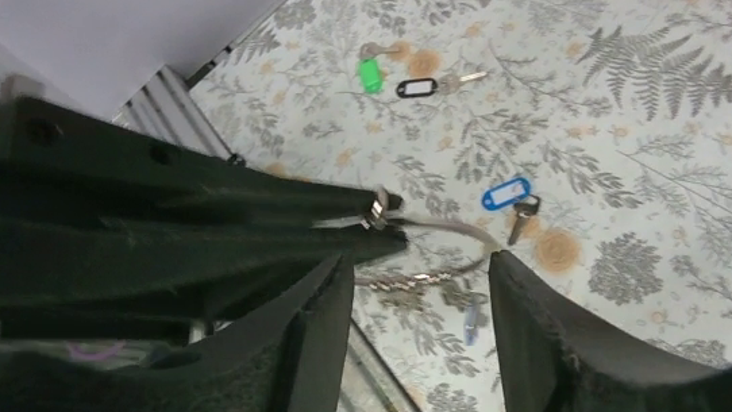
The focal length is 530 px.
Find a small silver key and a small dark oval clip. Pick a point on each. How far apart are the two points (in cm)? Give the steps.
Small silver key: at (449, 84), depth ~ 57.3 cm
Small dark oval clip: at (412, 88), depth ~ 58.4 cm
Gap in the image plane ~ 4.0 cm
Depth gap = 58.4 - 57.3 = 1.1 cm
Straight-line distance = sqrt(gap in the image plane**2 + depth gap**2) = sqrt(4.0**2 + 1.1**2) = 4.1 cm
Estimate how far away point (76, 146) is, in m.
0.15
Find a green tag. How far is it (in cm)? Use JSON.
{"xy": [370, 73], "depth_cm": 61.3}
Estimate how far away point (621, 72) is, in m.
0.51
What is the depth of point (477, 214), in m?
0.51
